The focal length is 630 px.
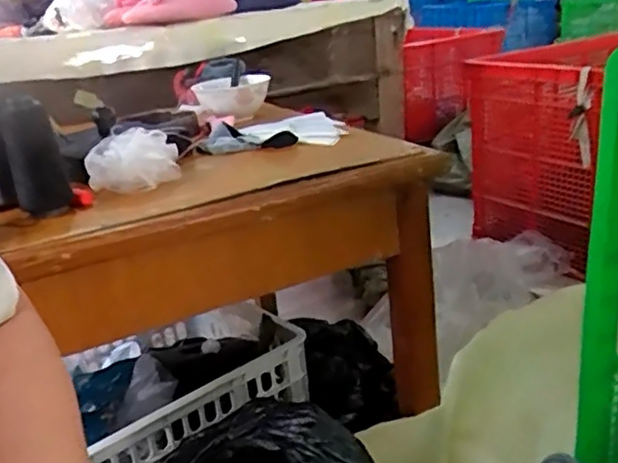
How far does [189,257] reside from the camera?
59.5 centimetres

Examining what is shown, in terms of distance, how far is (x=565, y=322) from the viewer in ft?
3.956

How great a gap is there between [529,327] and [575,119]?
0.612 metres

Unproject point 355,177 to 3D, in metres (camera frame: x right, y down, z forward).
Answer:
(0.047, -0.055, 0.637)

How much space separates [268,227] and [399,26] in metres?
1.053

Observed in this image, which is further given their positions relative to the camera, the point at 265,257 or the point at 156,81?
the point at 156,81

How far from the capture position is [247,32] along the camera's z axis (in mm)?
1273

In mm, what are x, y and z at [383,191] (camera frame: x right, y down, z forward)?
(85, -45, 712)

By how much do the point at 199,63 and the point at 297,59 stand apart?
0.250m

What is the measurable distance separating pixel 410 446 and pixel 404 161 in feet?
1.856

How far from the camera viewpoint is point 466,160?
83.02 inches

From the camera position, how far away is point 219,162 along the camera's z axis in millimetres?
803

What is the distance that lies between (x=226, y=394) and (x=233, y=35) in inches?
29.16

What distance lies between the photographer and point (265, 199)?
0.619 metres

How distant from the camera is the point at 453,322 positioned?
1262mm

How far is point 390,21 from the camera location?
150.9cm

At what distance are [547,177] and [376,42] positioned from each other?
553 millimetres

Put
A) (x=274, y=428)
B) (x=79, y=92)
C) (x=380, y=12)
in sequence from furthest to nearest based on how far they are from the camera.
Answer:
(x=380, y=12)
(x=79, y=92)
(x=274, y=428)

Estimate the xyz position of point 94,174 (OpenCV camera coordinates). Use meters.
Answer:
(-0.224, -0.060, 0.661)

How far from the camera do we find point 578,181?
1.515 meters

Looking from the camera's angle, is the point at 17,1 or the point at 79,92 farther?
the point at 17,1

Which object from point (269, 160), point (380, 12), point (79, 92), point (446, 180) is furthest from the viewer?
point (446, 180)
